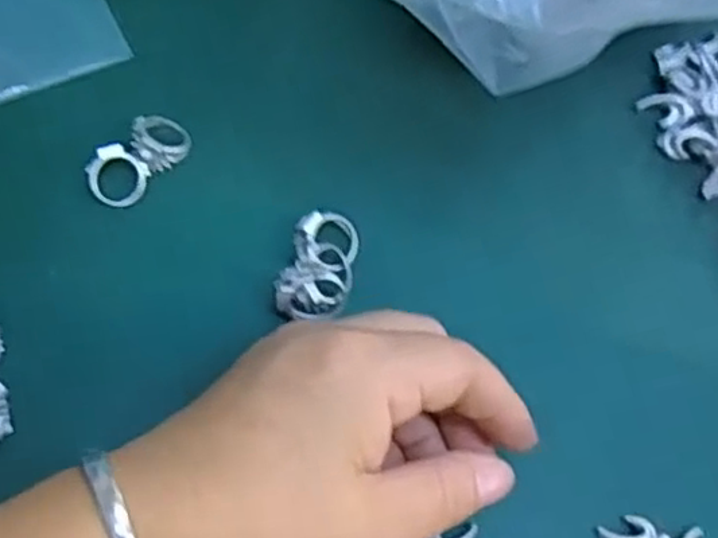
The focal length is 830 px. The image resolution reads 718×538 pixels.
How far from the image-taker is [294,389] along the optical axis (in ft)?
0.705

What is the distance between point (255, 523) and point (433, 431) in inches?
3.29

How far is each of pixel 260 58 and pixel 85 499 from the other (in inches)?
7.61

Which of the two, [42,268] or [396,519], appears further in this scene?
[42,268]

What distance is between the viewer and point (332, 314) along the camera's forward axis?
295mm

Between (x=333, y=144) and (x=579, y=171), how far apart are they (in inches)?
3.84

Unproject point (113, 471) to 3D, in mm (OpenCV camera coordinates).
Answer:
(-65, 54, 211)

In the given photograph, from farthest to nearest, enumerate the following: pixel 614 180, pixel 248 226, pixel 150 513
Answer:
pixel 614 180
pixel 248 226
pixel 150 513

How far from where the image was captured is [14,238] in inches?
11.26

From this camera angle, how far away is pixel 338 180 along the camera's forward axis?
1.089 feet

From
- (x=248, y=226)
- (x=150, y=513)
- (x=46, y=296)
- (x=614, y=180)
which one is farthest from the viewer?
(x=614, y=180)

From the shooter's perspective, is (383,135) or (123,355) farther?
(383,135)

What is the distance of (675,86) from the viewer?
360mm

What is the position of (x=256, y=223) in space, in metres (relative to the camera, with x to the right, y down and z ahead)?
(-0.040, -0.017, 0.317)

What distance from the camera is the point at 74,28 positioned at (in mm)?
319

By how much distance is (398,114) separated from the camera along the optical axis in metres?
0.342

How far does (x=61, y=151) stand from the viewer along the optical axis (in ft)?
0.997

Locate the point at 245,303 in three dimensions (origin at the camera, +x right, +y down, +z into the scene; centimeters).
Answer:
(-4.3, 1.3, 30.5)

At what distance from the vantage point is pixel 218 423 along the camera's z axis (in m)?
0.219

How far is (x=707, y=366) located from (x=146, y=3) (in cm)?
25.3

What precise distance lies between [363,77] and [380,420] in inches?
6.48

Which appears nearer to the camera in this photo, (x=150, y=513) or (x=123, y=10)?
(x=150, y=513)

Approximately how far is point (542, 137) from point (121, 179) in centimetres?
16.9
